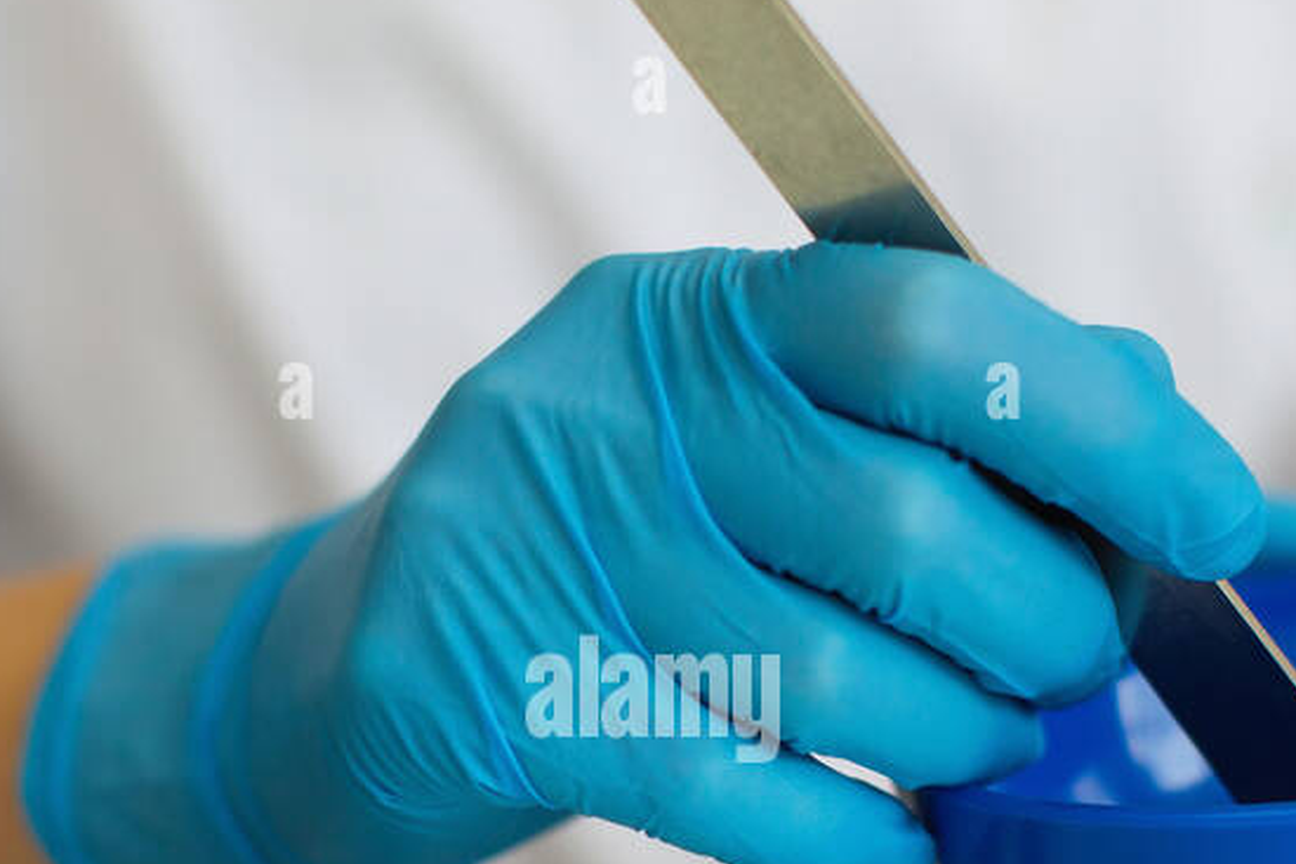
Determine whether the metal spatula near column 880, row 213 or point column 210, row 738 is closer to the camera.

The metal spatula near column 880, row 213 sits closer.

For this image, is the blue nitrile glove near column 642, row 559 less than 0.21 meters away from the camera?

No

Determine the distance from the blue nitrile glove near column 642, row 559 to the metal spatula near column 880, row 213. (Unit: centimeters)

Looks like 5.4 centimeters.

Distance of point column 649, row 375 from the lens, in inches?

About 16.9 inches.

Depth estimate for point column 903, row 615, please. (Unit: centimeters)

It's 42.0 centimeters away.

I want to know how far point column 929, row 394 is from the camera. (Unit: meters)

The camera is 0.410 meters from point column 929, row 394.

